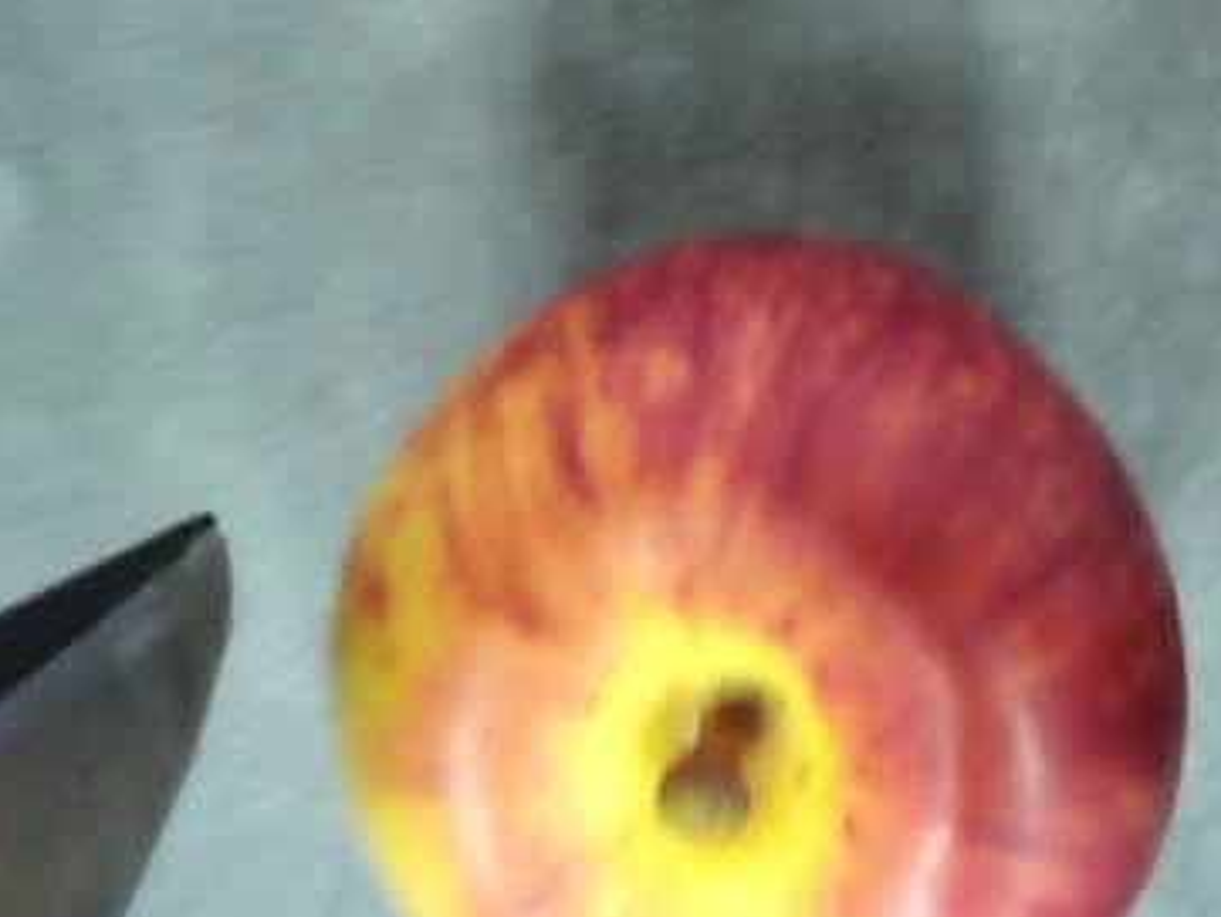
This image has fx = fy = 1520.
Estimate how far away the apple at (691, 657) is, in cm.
12.4
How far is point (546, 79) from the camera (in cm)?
18.4
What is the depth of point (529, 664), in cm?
11.6
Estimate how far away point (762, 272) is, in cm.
12.5
